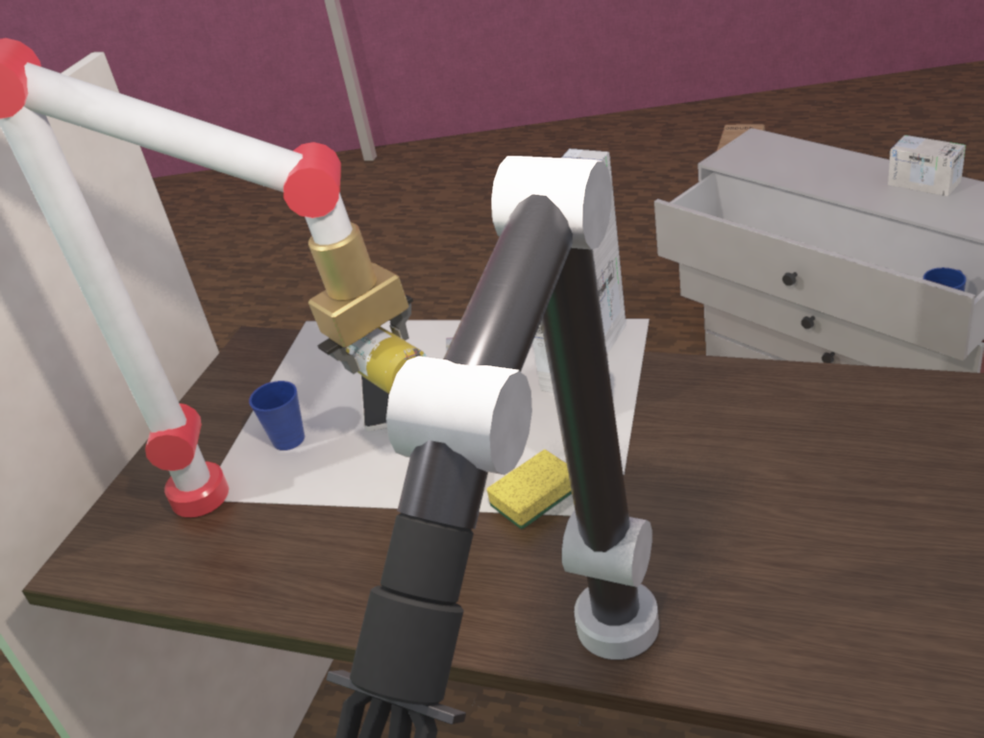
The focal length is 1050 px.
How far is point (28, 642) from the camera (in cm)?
145.7
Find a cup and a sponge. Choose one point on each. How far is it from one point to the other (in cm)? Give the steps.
Cup: at (279, 413), depth: about 142.8 cm
Sponge: at (530, 489), depth: about 129.2 cm
Difference in the image plane: about 34.8 cm
Depth difference = 142.8 - 129.2 = 13.6 cm
Distance = sqrt(difference in the image plane^2 + depth difference^2) = sqrt(34.8^2 + 13.6^2) = 37.4 cm
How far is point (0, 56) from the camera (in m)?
1.042
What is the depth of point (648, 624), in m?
1.100
